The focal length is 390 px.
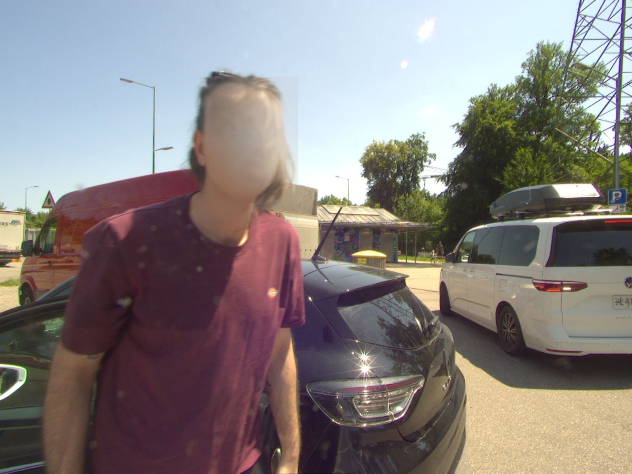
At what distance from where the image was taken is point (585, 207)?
5.10 m

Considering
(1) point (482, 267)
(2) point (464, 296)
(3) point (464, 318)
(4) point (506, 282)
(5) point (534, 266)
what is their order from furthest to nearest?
(3) point (464, 318) → (2) point (464, 296) → (1) point (482, 267) → (4) point (506, 282) → (5) point (534, 266)

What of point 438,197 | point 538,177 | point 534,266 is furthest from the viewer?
point 438,197

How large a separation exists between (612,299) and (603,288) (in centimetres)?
18

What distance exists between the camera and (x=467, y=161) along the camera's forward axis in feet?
161

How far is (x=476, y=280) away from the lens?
6524 mm

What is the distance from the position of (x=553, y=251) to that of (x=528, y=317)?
88 centimetres

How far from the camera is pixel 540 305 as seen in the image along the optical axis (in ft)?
15.2

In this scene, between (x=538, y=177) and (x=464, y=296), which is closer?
(x=464, y=296)

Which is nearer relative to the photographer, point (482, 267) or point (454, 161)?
point (482, 267)

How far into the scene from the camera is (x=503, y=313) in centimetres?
559

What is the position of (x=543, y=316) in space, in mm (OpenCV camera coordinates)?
(2708, 912, 4577)

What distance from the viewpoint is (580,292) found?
4370 millimetres

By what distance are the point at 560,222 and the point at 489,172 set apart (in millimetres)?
52027

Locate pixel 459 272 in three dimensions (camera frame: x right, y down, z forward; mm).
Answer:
(2774, 656, 7436)

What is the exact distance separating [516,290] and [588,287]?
0.87 meters

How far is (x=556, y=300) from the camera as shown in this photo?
448cm

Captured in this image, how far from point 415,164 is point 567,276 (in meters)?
61.6

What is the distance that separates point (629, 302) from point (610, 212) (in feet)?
5.35

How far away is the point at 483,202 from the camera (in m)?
48.4

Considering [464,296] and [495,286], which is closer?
[495,286]

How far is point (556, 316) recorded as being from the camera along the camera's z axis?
14.7ft

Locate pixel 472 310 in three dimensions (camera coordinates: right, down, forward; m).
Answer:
(2.75, 1.25, 6.78)
